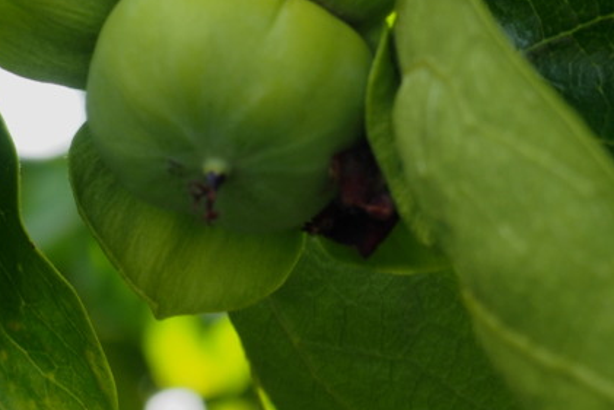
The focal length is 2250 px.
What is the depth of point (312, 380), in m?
0.29
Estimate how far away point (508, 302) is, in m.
0.20
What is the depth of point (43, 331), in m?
0.28
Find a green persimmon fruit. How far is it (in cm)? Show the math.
Position in the image: (226, 97)
Edge pixels: (96, 40), (344, 148)
Apparent size = sqrt((344 - 96)^2 + (148 - 40)^2) = 270 px
Actual size: about 2.8 cm
Distance = focal length * actual size / apparent size = 2250 * 2.8 / 270 = 23.3 cm
